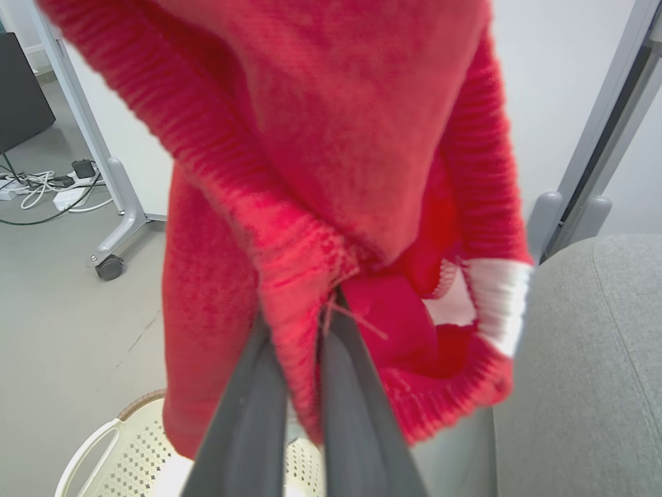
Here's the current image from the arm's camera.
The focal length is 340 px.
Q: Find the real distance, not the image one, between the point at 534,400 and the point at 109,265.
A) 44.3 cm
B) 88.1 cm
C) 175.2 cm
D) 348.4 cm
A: B
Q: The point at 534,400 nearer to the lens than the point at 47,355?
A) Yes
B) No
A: A
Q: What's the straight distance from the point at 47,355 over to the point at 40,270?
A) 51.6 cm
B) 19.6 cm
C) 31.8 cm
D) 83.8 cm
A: C
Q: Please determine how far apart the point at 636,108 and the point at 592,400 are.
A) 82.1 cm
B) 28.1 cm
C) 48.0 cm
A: C
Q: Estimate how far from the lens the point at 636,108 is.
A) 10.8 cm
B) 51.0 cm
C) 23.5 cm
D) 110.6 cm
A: B
